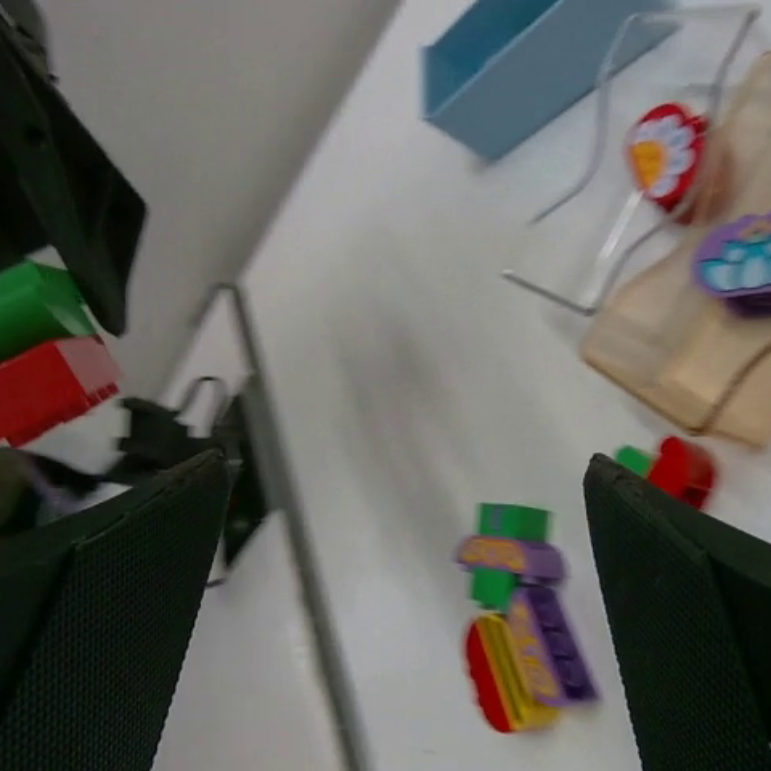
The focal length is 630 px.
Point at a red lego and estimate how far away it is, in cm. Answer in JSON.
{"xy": [40, 389], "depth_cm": 18.5}
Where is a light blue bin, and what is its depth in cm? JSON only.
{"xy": [516, 60], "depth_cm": 41.6}
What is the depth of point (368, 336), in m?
0.590
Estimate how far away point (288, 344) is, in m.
0.714
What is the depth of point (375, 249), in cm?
61.7
